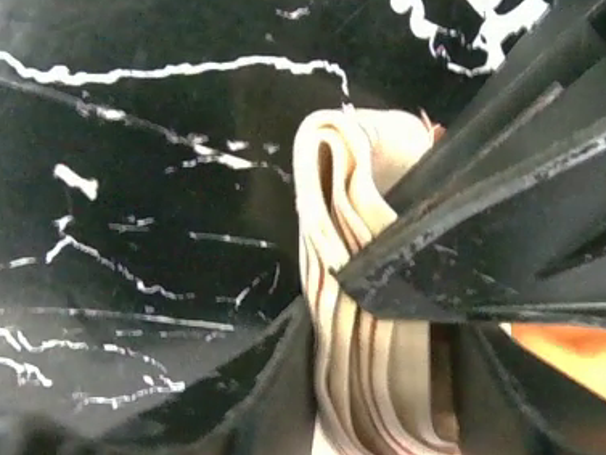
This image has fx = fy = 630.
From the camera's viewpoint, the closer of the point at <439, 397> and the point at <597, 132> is the point at <597, 132>.
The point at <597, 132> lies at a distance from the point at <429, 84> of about 6.6 cm.
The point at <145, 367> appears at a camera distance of 14.4 cm.
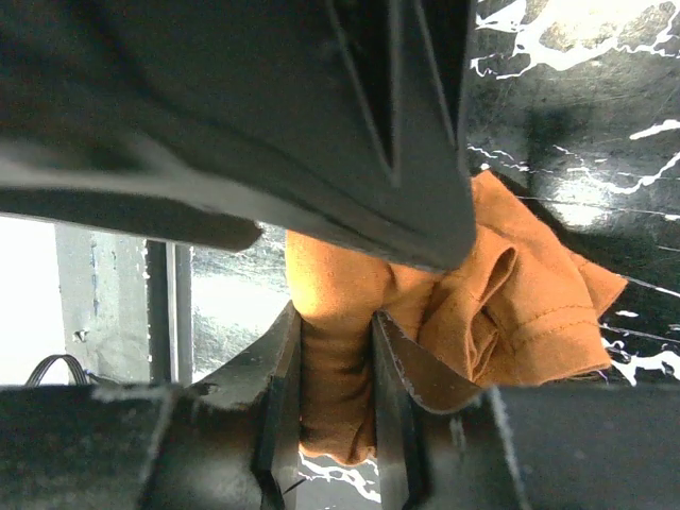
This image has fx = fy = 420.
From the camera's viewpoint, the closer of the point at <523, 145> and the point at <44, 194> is the point at <44, 194>.
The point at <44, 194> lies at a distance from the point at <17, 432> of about 8.4 cm.
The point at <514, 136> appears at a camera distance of 13.1 cm.
